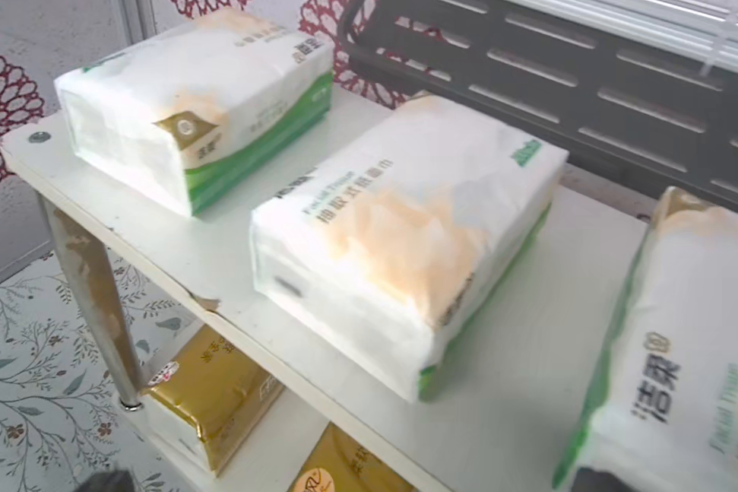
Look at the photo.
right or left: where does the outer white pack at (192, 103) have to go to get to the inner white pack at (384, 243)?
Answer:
right
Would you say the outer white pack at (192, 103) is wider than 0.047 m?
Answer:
yes
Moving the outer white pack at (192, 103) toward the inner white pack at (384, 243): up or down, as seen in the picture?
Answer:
down
